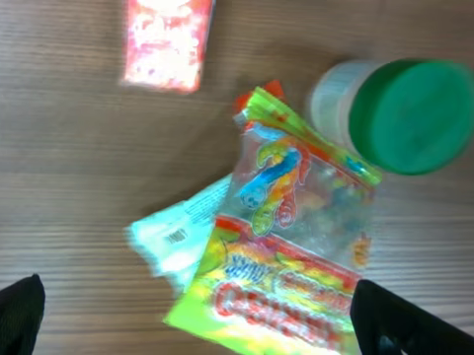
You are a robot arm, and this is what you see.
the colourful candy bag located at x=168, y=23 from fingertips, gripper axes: Left by 2 centimetres / up by 8 centimetres / forward by 15 centimetres.
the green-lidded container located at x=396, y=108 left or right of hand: Right.
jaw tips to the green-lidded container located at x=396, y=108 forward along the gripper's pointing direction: 11 centimetres.
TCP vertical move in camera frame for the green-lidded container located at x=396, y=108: Up.
